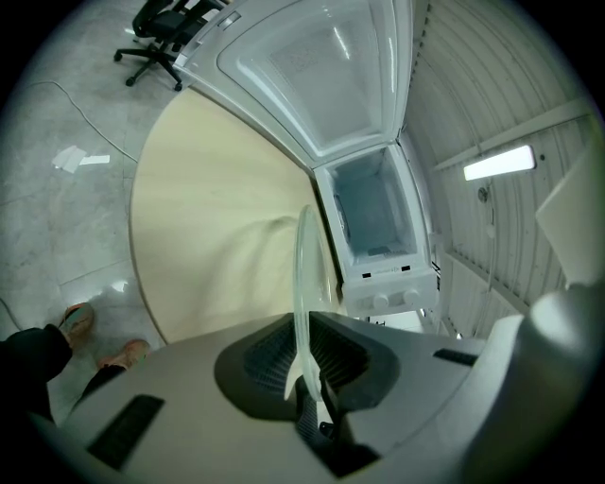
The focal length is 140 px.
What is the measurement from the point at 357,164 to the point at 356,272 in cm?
32.7

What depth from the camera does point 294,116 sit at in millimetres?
188

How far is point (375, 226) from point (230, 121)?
579 mm

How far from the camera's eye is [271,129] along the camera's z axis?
198mm

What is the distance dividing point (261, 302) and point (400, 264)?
1.122 ft

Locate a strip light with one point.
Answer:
[498,162]

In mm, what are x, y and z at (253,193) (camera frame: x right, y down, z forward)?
(-59, -61, 165)

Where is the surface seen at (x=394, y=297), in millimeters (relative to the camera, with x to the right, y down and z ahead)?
(227, 134, 302)

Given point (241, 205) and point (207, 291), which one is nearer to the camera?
point (207, 291)

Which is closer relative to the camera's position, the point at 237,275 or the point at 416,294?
the point at 237,275

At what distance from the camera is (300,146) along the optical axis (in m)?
0.256

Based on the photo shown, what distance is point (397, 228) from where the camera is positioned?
1.603ft

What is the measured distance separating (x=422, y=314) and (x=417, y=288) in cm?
583.7

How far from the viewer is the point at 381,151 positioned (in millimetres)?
310

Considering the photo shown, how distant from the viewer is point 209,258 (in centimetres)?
10.2

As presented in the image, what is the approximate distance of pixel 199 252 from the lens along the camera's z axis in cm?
9.5

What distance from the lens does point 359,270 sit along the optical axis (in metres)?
0.363

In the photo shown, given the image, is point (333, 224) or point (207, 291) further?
point (333, 224)
